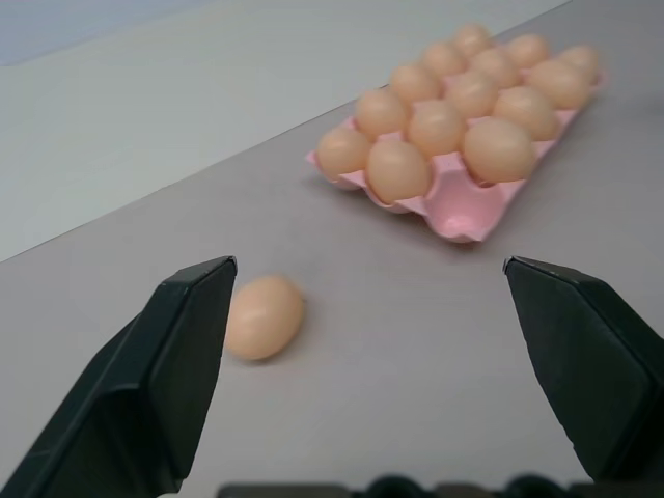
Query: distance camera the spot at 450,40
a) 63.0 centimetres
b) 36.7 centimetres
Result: b
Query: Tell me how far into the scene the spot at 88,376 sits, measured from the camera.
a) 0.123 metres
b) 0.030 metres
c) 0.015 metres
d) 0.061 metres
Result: d
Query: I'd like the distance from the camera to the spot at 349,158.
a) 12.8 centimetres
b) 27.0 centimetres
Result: b
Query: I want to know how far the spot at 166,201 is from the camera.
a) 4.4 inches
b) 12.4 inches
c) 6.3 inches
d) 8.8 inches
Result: b
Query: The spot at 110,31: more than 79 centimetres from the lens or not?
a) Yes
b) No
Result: b
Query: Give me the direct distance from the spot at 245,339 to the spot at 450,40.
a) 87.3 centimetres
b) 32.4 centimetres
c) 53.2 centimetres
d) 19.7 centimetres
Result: b
